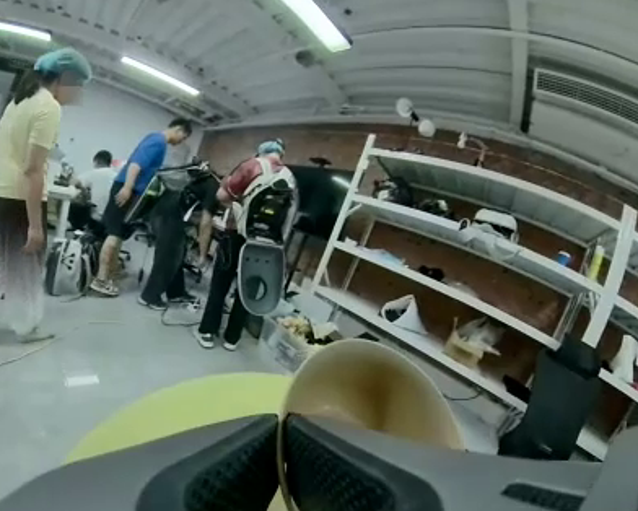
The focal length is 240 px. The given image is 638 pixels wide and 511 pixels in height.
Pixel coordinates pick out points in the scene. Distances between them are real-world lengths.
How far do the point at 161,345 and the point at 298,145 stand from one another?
3339 millimetres

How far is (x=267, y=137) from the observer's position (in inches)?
163.07

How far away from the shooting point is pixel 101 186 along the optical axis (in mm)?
2053

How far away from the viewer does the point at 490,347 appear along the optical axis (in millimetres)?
1504

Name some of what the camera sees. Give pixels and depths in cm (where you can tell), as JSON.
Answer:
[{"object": "bowl", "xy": [380, 388]}, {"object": "table", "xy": [168, 412], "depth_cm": 25.2}]

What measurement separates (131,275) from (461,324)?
3.39 meters

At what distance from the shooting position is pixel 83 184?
2.00 m

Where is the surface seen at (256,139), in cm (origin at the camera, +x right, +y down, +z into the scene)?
(-108.9, -216.2, 430.8)

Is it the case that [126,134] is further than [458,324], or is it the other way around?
[126,134]

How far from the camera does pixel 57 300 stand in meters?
1.23

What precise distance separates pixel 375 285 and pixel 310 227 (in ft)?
3.09

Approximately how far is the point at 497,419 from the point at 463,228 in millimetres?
1706

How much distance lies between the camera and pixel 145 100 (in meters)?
4.01

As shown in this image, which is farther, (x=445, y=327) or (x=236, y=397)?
(x=445, y=327)

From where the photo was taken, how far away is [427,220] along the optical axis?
1.84 meters

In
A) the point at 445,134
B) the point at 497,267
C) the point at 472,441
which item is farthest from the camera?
the point at 445,134

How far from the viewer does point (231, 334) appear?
177.3cm

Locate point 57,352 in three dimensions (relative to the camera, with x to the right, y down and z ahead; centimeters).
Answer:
(-145.2, 49.8, 85.5)
